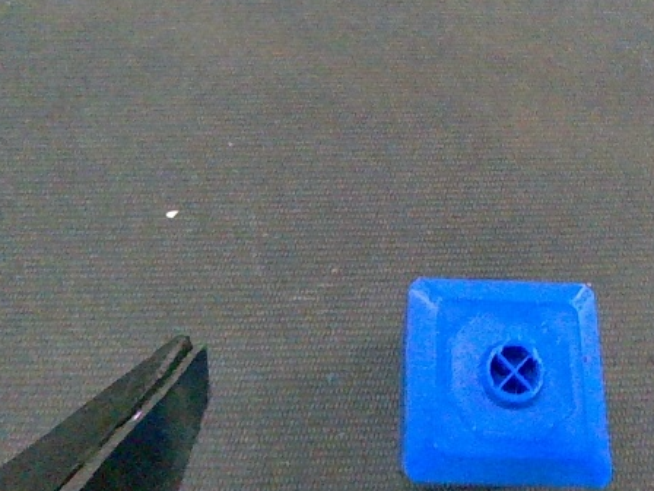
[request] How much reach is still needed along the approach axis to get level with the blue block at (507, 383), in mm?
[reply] 16
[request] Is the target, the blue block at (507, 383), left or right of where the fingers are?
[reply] right
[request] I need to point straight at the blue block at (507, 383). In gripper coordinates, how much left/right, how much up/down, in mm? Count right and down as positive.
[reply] (14, 28)
